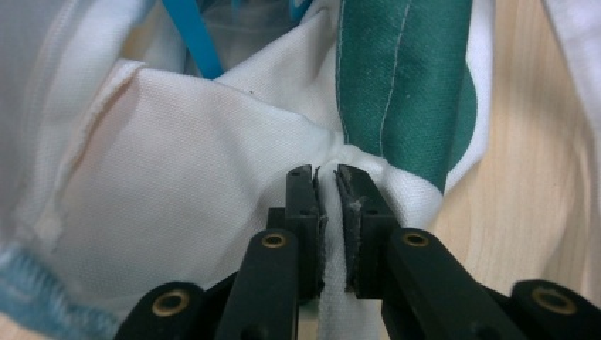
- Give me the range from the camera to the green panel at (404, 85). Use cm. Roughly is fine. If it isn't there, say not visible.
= 10
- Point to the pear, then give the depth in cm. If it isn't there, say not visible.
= not visible
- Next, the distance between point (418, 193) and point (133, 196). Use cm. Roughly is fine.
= 10
